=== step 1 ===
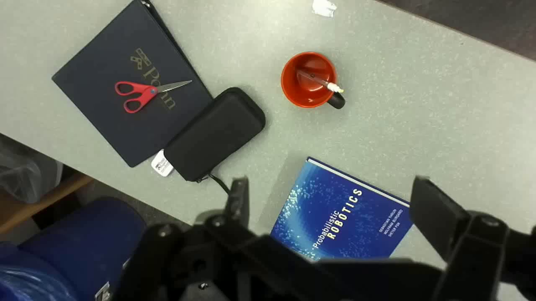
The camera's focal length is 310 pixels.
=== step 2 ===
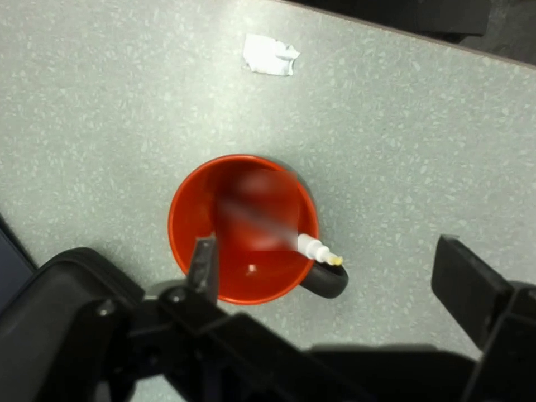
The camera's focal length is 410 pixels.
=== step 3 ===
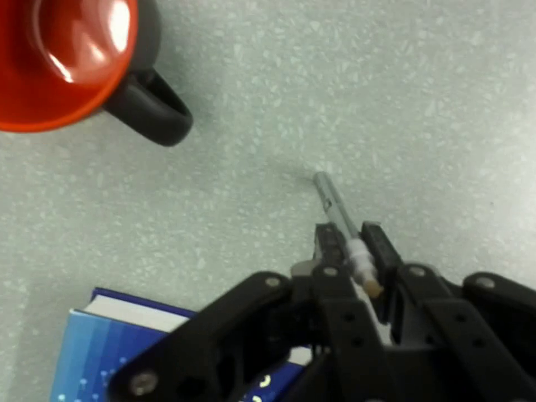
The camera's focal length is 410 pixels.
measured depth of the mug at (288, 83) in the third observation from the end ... 53.8 cm
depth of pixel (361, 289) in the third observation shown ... 15.2 cm
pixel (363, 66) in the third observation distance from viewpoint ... 23.1 cm
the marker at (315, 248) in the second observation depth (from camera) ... 22.4 cm
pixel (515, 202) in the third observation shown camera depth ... 26.1 cm
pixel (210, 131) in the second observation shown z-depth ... 31.7 cm
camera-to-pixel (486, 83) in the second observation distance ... 27.9 cm
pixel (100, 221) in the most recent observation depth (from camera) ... 25.6 cm
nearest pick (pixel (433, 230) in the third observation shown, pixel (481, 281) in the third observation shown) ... Pixel (481, 281) in the third observation shown
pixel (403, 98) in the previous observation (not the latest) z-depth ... 28.9 cm
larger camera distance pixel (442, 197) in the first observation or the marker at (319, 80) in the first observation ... The marker at (319, 80) in the first observation
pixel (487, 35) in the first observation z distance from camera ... 105.9 cm
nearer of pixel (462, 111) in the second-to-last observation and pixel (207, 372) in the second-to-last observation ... Pixel (207, 372) in the second-to-last observation
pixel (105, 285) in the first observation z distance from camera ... 152.4 cm
